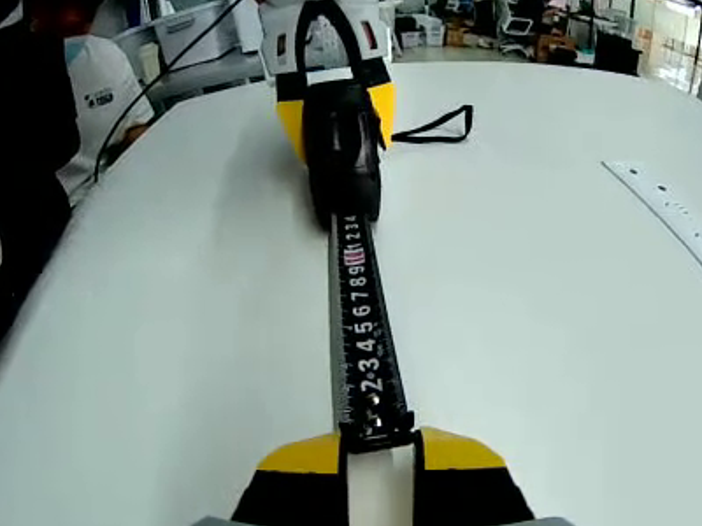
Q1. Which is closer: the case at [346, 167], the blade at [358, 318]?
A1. blade

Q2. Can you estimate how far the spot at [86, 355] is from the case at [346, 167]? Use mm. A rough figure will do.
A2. 198

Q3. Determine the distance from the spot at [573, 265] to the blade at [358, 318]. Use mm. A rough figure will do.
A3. 134

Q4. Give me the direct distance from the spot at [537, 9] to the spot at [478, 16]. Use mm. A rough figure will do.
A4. 840

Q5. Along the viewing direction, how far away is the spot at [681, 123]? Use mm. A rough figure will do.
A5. 380

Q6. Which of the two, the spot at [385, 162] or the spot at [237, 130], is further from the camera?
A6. spot at [237, 130]

